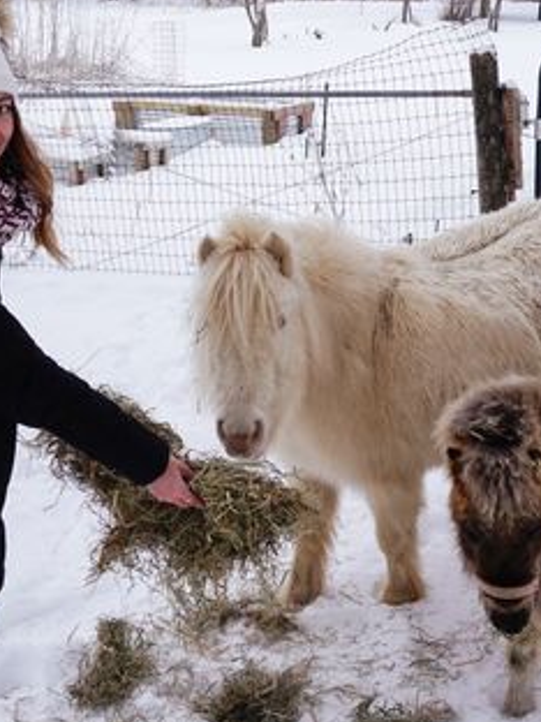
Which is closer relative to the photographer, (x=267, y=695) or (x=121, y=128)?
(x=267, y=695)

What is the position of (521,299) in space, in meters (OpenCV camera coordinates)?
(0.92, -0.23, 3.52)

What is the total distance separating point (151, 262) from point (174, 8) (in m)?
28.4

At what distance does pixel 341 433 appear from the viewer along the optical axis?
329 centimetres

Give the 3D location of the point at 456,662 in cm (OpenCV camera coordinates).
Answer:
(58, 92, 312)

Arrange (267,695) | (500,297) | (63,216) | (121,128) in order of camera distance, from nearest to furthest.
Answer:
(267,695), (500,297), (63,216), (121,128)

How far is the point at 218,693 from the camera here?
2.99 metres

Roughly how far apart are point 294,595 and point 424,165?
7924mm

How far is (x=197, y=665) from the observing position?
3123 millimetres

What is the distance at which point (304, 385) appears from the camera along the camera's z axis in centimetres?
310

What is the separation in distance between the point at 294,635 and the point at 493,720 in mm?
705

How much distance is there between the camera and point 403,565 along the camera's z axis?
3.42 meters

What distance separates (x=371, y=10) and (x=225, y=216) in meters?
29.1

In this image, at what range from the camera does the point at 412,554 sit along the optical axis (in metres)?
3.43

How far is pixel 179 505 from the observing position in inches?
93.0

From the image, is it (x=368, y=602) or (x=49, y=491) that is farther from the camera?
(x=49, y=491)

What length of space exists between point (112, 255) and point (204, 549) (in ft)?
18.5

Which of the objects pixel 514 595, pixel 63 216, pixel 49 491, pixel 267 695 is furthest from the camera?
pixel 63 216

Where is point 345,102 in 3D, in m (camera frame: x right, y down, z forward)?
(1.16, -3.95, 14.37)

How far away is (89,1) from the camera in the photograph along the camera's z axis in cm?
3389

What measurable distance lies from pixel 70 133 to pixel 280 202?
3546 millimetres

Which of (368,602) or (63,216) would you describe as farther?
(63,216)

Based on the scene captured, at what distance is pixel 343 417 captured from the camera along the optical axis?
10.7 feet
